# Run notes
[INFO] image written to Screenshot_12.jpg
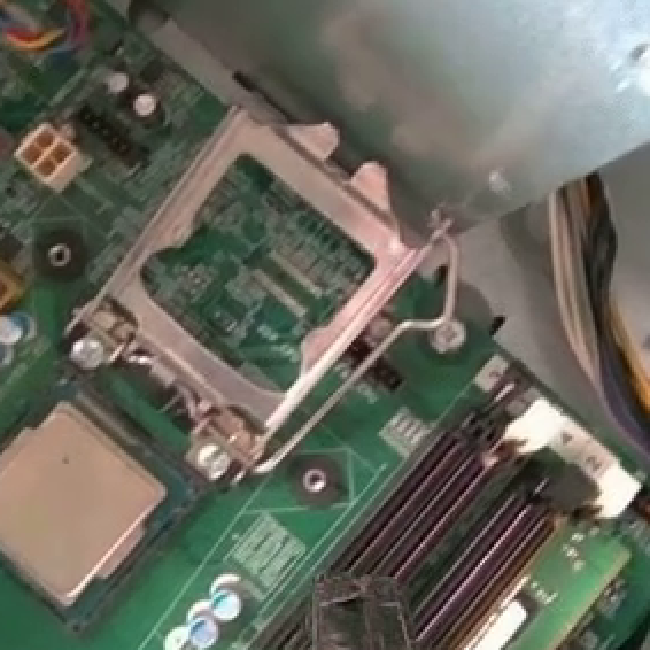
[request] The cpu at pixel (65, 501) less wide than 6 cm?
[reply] yep
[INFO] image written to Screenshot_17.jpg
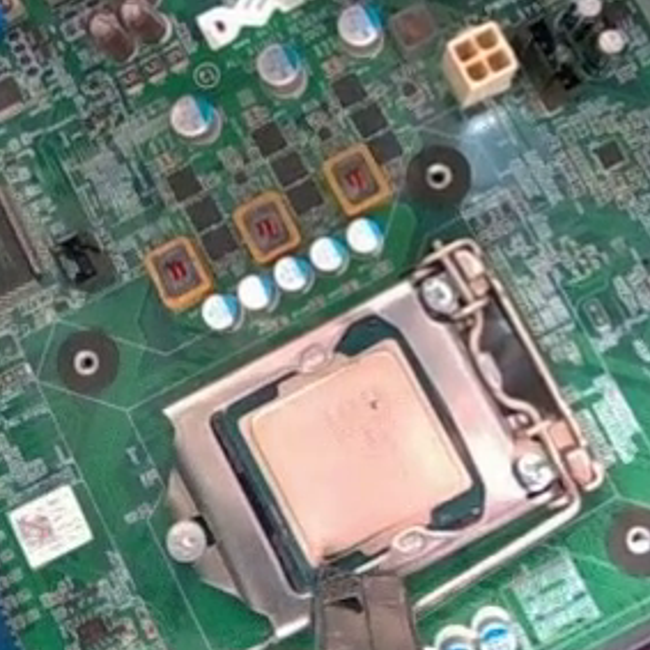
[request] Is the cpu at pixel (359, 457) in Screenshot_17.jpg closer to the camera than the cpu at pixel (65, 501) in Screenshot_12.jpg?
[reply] yep
